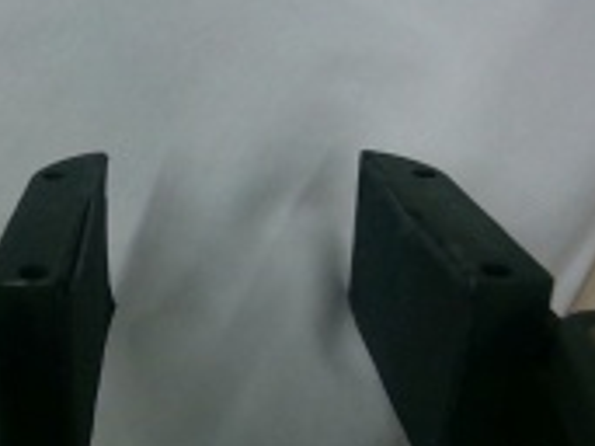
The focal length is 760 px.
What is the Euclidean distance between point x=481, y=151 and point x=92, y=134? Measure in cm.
6.3
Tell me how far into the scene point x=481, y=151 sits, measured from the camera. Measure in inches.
4.8
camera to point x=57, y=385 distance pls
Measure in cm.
7.1
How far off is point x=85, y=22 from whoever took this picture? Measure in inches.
5.2
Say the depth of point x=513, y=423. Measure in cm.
7.8
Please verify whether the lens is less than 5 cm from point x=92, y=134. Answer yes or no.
No.
